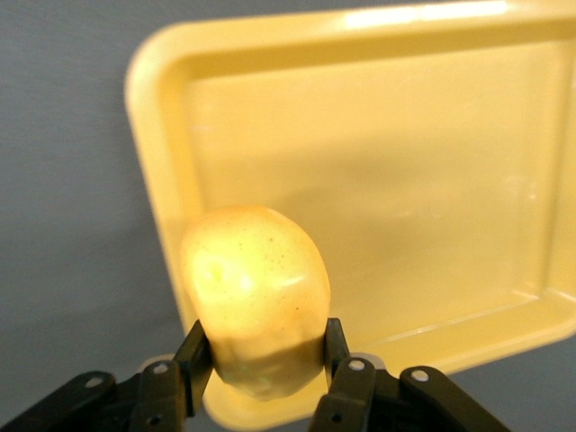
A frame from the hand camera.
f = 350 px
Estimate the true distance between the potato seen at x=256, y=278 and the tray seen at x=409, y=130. Roughly 6.9 inches
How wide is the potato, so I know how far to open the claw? Roughly 2.0 inches
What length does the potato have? Roughly 3.1 inches
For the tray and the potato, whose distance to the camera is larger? The tray
